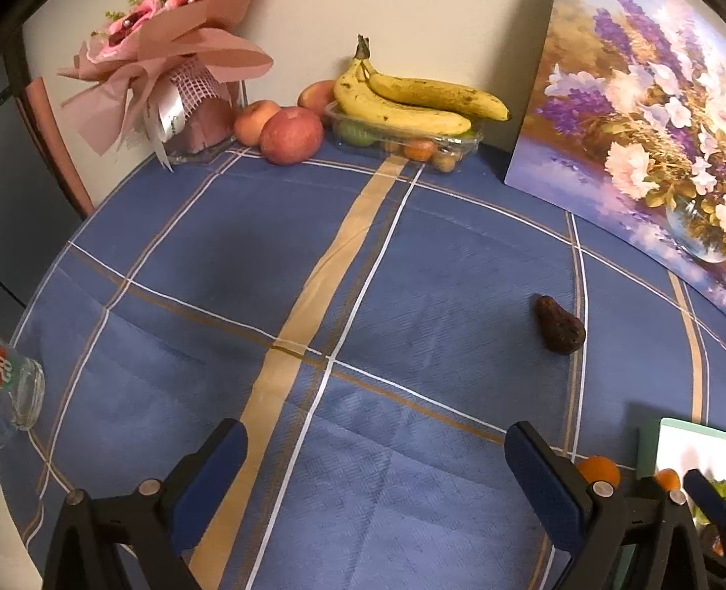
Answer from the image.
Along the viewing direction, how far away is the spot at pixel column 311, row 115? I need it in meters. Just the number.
0.316
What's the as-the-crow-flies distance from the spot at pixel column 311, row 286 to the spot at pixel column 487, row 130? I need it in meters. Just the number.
0.340
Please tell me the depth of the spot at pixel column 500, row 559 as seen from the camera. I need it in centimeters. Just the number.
13.0
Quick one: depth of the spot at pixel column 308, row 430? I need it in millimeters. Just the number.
181
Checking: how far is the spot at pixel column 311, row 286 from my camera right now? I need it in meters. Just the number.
0.240
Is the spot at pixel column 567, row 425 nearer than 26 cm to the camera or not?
yes
